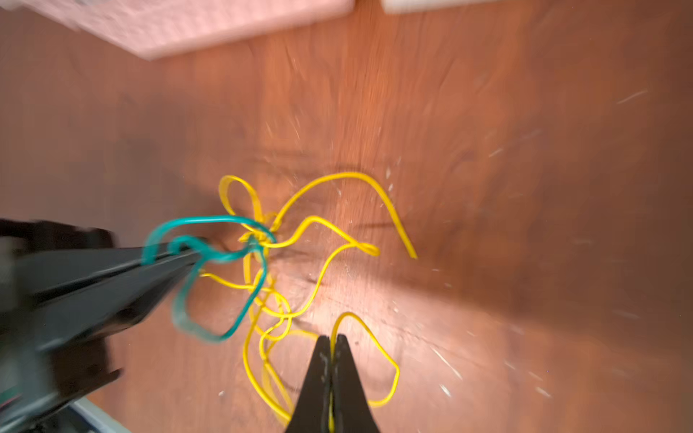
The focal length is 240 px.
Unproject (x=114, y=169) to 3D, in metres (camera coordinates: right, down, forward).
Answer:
(-0.214, -0.039, 0.237)

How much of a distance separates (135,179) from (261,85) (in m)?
0.152

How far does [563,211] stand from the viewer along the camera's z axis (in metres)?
0.123

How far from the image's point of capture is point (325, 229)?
16.5cm

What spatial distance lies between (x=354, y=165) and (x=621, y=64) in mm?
135

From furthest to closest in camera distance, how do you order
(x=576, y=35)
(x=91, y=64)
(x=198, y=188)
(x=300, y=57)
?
(x=91, y=64) > (x=198, y=188) > (x=300, y=57) > (x=576, y=35)

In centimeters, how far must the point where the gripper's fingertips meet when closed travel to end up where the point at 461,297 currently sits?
8.5

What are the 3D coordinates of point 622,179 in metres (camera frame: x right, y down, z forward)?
(0.138, -0.015, 0.116)

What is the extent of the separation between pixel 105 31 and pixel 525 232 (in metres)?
0.294

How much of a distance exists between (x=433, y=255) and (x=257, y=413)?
176 millimetres

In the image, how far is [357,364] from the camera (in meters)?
0.158

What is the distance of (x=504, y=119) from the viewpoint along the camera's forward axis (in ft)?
0.427

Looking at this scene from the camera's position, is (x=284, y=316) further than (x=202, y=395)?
No

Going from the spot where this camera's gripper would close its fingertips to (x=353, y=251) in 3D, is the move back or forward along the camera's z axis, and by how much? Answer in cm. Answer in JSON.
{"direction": "forward", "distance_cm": 6.4}

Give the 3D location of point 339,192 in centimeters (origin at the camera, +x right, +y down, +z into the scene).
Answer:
(0.3, -1.2, 16.1)

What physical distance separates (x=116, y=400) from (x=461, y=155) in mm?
374

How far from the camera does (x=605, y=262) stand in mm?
119

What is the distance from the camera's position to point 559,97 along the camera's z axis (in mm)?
122

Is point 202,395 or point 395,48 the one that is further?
point 202,395

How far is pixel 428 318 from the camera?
146 millimetres

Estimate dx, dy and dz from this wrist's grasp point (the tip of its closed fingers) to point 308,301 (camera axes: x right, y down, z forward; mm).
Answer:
(-19, 8, 76)

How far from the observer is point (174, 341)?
0.216m

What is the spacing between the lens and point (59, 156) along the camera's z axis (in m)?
0.269

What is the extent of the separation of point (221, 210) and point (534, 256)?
0.208 metres

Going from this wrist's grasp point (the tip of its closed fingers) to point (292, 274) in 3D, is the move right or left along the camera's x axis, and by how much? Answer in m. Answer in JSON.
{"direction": "left", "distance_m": 0.031}

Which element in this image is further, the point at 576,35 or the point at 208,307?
the point at 208,307

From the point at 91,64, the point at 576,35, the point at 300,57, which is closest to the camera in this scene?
the point at 576,35
